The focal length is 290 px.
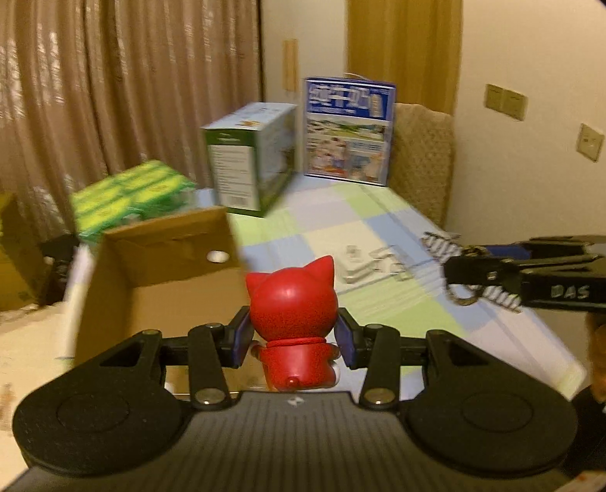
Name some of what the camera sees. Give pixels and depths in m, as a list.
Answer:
- blue milk box [347,132]: 0.697 m
- green-and-white milk carton box [252,155]: 0.550 m
- red cat figurine [293,307]: 0.127 m
- open cardboard box [163,268]: 0.452 m

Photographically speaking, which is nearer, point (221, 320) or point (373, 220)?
point (221, 320)

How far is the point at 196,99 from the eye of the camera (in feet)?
4.151

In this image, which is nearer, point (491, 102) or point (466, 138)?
point (491, 102)

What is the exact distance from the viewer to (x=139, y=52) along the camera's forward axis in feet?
3.324

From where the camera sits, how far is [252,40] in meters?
1.185

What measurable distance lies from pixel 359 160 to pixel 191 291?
1.743ft

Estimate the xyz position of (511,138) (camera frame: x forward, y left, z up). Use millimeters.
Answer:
(741, -708, 357)

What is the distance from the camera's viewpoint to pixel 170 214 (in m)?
0.550

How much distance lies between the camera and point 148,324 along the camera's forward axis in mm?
397

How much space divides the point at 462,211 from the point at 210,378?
1.207 m

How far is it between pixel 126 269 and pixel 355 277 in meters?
0.392

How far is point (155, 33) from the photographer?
3.231ft

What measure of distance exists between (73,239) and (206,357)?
175.2 centimetres

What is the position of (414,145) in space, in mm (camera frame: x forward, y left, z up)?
(865, -368, 328)

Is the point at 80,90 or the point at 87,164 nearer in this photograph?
the point at 80,90

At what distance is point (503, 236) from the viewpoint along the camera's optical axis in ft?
2.897

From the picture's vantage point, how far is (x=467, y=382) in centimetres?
5.9
